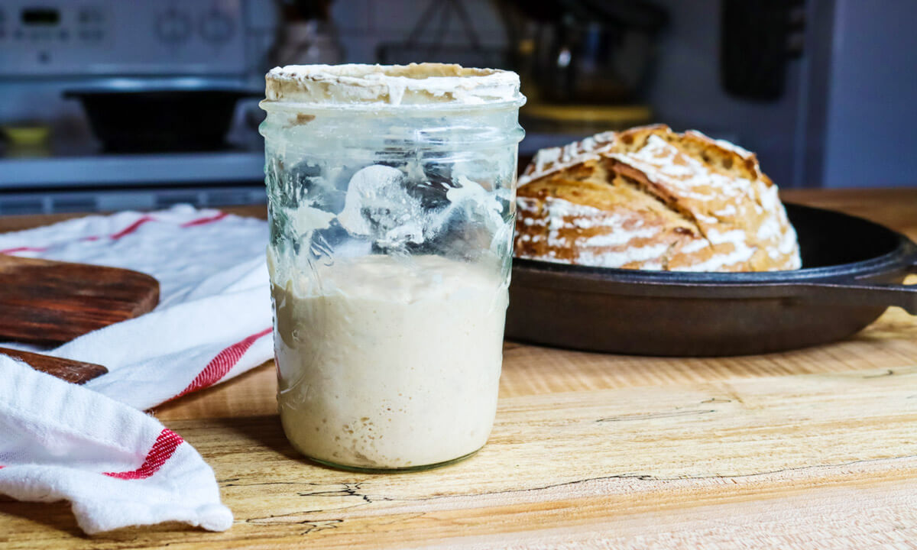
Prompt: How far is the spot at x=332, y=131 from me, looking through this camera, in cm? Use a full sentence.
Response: The spot at x=332, y=131 appears at a camera distance of 44.2 centimeters.

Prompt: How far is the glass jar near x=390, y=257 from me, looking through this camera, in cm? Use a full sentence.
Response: The glass jar near x=390, y=257 appears at a camera distance of 45.4 centimeters.

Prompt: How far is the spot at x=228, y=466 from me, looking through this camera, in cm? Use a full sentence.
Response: The spot at x=228, y=466 appears at a camera distance of 46.6 centimeters.

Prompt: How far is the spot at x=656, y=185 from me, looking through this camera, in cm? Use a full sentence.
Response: The spot at x=656, y=185 appears at a camera distance of 60.6 centimeters.

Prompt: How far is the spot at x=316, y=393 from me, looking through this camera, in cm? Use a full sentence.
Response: The spot at x=316, y=393 appears at a camera distance of 46.3 centimeters.

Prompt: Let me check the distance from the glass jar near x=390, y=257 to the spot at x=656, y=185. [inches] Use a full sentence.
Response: A string stretched from the glass jar near x=390, y=257 to the spot at x=656, y=185 would measure 7.5 inches.

